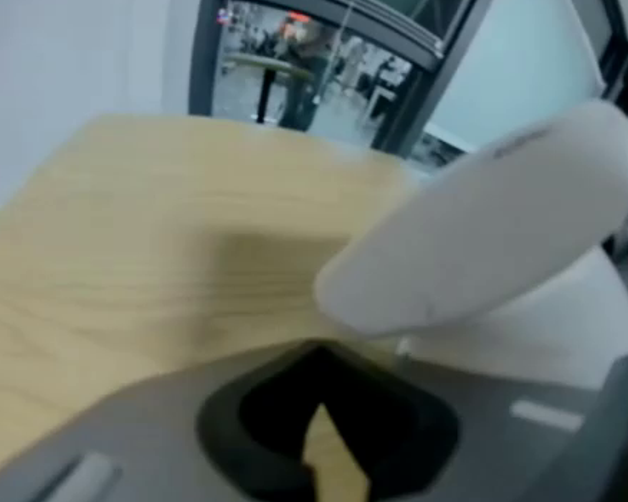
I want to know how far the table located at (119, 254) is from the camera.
14.6 cm
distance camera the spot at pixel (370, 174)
35.2 cm
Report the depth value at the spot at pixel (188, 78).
52.6 cm
